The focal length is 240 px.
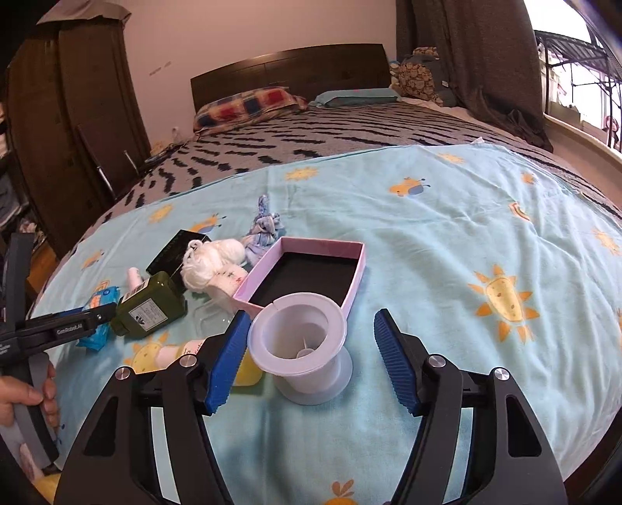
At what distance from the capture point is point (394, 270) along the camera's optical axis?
0.582ft

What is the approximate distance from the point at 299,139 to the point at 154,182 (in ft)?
1.699

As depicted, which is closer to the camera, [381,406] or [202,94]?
[381,406]

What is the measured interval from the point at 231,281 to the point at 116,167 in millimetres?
1669

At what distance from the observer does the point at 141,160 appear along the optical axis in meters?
1.455

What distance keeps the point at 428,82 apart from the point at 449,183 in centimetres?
137.8

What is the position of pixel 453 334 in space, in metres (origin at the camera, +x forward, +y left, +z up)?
(0.122, -0.088, -0.048)

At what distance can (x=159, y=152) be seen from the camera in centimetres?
151.8

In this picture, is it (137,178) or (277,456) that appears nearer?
(277,456)

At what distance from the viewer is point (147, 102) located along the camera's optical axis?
133.1 cm

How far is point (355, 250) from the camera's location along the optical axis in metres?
0.183

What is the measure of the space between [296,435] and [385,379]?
2.26 inches

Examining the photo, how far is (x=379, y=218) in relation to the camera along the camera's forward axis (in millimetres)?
243

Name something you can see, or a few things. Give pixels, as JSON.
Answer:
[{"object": "clear plastic spool", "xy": [303, 349]}]

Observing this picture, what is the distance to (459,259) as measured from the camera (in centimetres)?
16.8

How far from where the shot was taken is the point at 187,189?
0.494 meters

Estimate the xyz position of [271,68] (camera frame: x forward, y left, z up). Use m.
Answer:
(1.312, 0.278, 1.344)

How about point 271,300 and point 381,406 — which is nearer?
point 381,406
